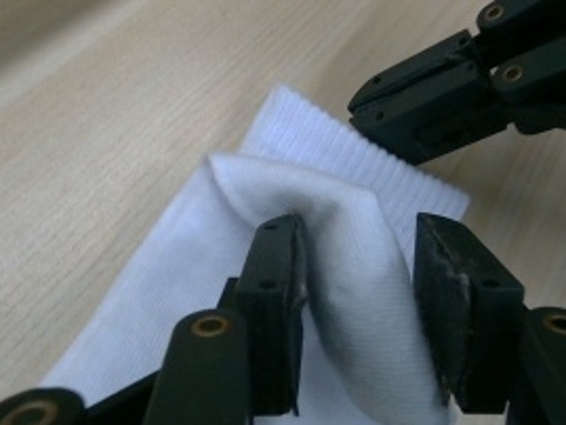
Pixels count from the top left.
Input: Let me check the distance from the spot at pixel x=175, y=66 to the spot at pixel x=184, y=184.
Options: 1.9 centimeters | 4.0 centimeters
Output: 4.0 centimeters
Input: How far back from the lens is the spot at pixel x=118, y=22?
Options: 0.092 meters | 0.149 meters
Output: 0.149 meters
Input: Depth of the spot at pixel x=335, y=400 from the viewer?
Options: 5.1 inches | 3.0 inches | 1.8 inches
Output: 5.1 inches
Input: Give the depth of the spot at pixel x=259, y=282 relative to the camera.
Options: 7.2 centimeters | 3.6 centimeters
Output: 7.2 centimeters
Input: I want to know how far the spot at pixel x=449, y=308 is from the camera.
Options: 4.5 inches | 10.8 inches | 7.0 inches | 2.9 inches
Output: 2.9 inches
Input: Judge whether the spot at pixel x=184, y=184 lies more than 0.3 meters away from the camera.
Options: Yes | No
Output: No
